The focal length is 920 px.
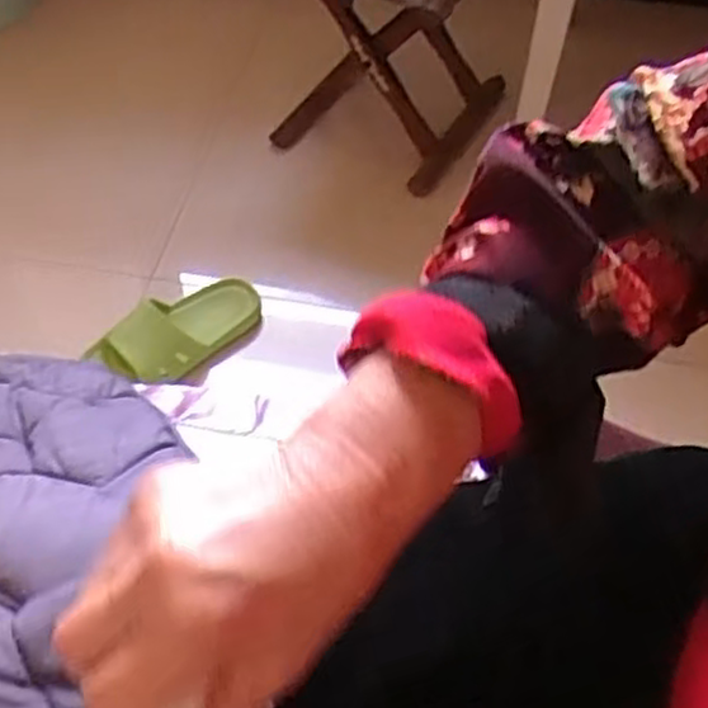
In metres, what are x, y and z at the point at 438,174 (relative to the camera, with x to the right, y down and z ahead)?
(0.123, -0.261, 1.343)

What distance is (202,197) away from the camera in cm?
144.9

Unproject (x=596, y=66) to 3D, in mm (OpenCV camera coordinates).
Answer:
(430, -509, 1638)

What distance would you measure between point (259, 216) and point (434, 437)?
4.199 ft

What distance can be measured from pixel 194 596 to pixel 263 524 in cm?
3.2

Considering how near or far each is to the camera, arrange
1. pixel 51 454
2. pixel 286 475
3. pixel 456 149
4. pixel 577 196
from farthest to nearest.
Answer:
pixel 456 149 > pixel 51 454 > pixel 577 196 > pixel 286 475

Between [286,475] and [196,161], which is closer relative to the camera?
[286,475]

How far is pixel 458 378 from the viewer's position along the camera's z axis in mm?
324

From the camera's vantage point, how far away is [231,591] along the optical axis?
0.283m

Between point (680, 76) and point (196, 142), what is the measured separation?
1129 mm

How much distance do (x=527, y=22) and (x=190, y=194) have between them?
1.922 feet

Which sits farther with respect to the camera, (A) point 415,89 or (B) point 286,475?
(A) point 415,89

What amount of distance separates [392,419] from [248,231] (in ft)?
4.235

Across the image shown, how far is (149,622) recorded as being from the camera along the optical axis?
28.2cm

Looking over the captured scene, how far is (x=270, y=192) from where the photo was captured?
1.531 meters

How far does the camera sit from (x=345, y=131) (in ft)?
4.939

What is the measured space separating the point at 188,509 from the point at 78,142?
1.202 m

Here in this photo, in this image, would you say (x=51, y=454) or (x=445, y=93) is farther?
(x=445, y=93)

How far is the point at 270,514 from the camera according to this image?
302 millimetres

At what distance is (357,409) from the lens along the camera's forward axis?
33.2 centimetres

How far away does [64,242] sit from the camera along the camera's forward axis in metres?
1.377

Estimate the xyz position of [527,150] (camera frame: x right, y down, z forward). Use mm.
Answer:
(73, -86, 393)

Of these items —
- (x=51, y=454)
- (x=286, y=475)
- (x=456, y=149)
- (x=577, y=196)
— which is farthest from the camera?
(x=456, y=149)
